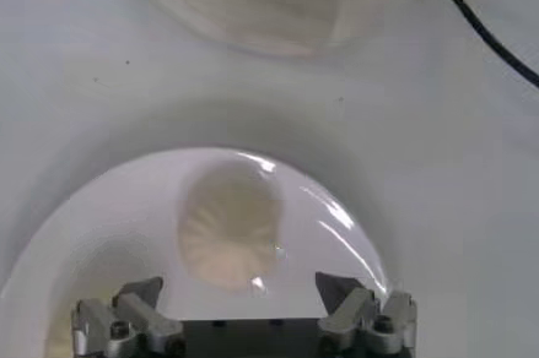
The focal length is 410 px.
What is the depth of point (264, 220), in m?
0.303
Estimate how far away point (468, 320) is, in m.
0.376
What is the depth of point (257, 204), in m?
0.307
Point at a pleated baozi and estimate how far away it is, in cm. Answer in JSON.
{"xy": [230, 224], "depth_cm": 29.3}
